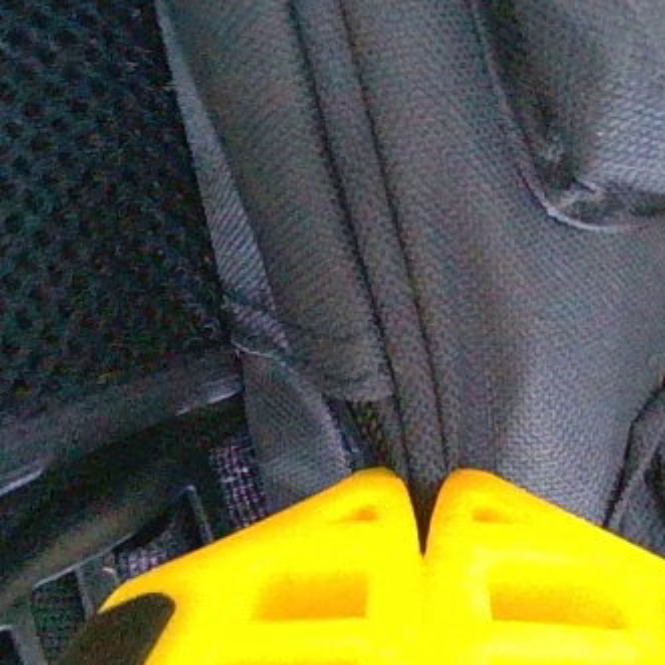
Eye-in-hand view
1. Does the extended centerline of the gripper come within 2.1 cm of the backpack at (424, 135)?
no
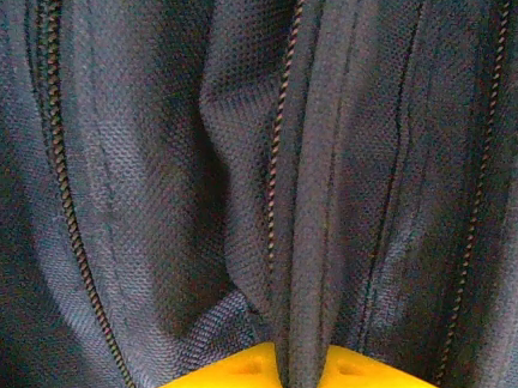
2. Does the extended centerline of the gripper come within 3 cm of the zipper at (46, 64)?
no
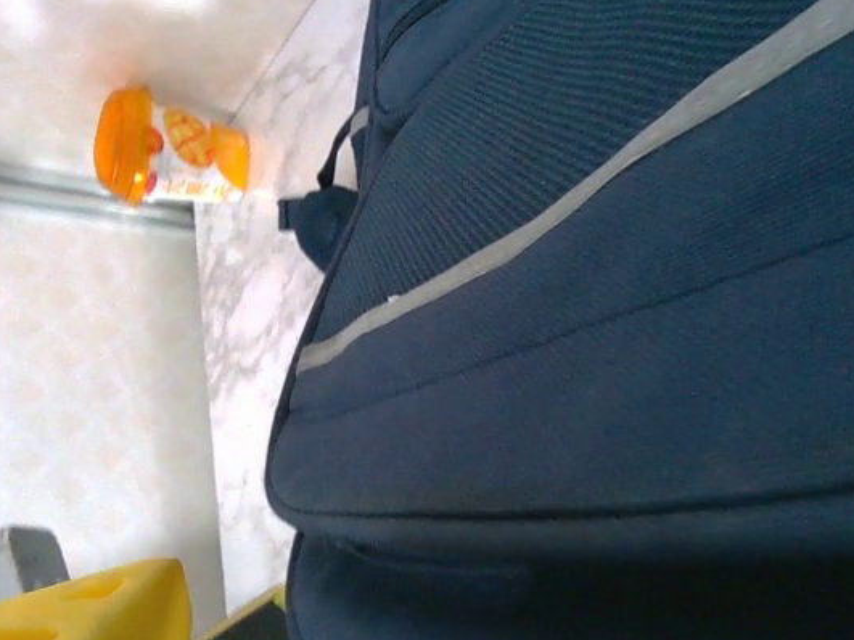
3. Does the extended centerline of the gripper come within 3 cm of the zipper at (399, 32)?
no
